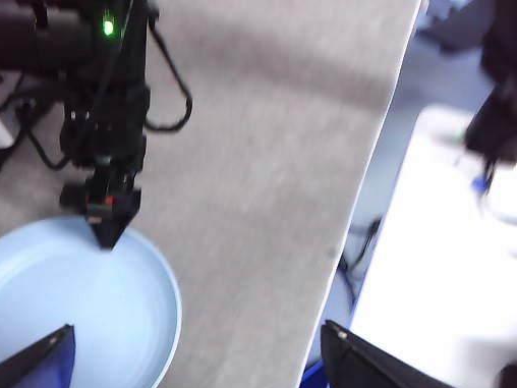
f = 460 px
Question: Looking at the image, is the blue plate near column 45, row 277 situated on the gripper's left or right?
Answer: The answer is left.

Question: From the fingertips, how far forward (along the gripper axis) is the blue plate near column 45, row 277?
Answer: About 271 mm along the axis.

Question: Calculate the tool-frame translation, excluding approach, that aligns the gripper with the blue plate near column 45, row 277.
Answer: Move 140 mm left and 104 mm down.

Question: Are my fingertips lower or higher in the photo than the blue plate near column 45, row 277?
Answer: In the photo, the fingertips appear lower than the blue plate near column 45, row 277.

